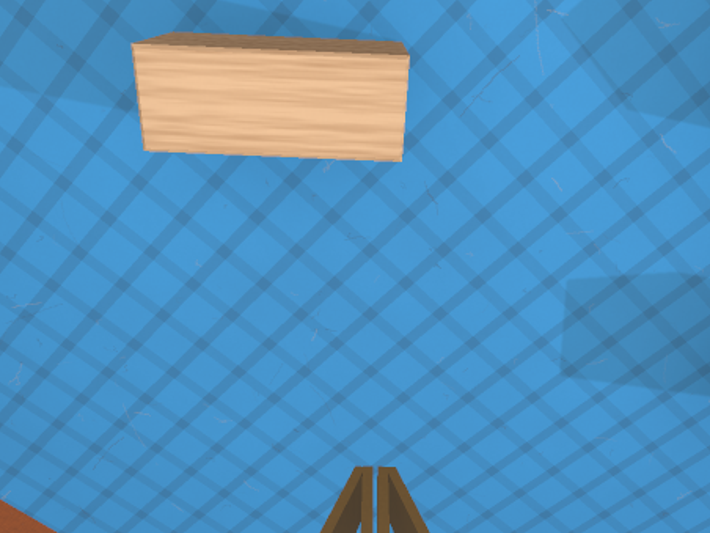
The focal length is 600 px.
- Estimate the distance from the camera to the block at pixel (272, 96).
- roughly 5.1 inches
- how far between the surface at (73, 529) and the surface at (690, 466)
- roughly 9.2 inches
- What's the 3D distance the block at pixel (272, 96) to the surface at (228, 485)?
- roughly 6.1 inches
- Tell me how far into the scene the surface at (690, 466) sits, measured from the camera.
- roughly 8.5 inches
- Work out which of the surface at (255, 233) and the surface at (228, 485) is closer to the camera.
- the surface at (255, 233)
